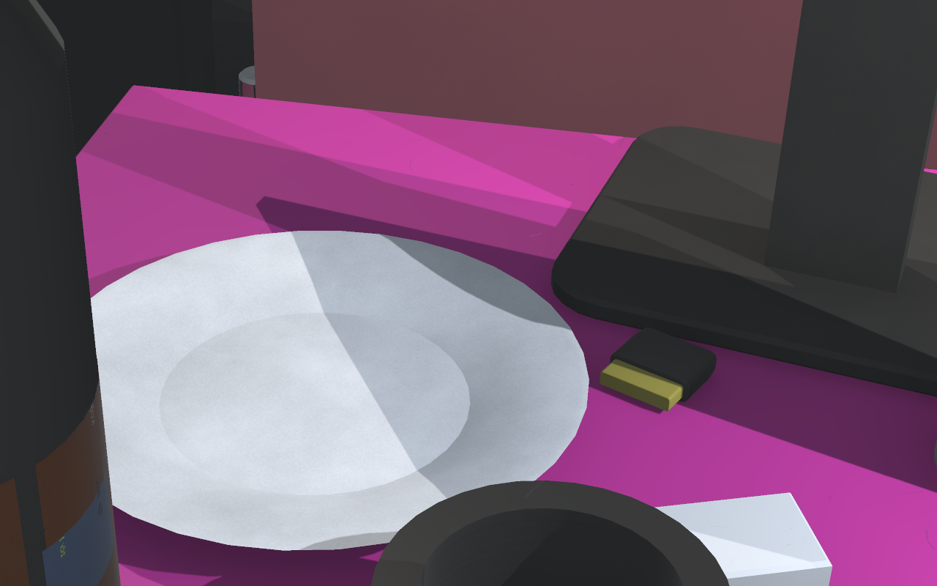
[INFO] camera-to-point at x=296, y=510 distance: 56.2 centimetres.
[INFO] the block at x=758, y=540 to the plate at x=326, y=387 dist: 17.9 centimetres.
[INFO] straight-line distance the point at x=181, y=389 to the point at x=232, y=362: 2.5 centimetres.
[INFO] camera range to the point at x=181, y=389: 62.8 centimetres.
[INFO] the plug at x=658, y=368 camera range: 63.9 centimetres.
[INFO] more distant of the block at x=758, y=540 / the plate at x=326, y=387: The plate.
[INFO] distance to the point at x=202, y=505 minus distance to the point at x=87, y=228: -17.4 centimetres.
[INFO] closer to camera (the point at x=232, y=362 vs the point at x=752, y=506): The point at x=752, y=506.
